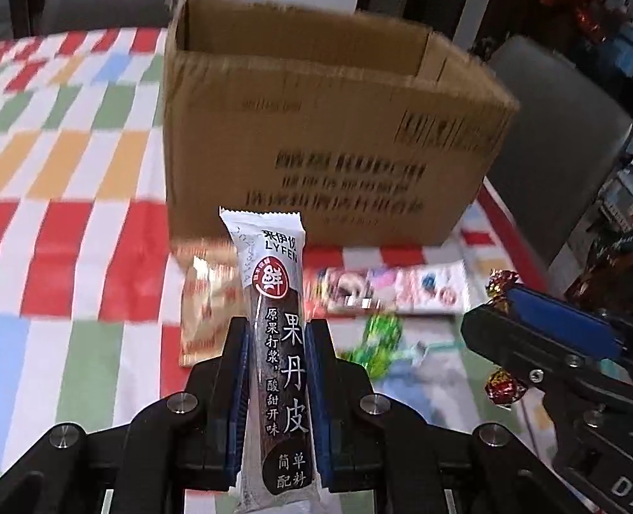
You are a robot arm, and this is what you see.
What's the spatial distance between the point at (63, 103) and the point at (126, 314) (millimetres)?
311 millimetres

What's the camera depth reading for the point at (261, 290) (millimetres)?
117 millimetres

What is the depth separation between the point at (386, 446) and the point at (63, 103), the farther of the two (millimetres)?
298 millimetres

How far away does the point at (292, 343) sit from the point where this was shot (millimetres)?
111 millimetres

Distance of the point at (126, 314) from the lens (millimetres)?
235 millimetres

Distance of the point at (30, 324) from the lens (millimetres)?
208 millimetres

From the camera, how far is the point at (243, 180) (millimetres)?
235 millimetres

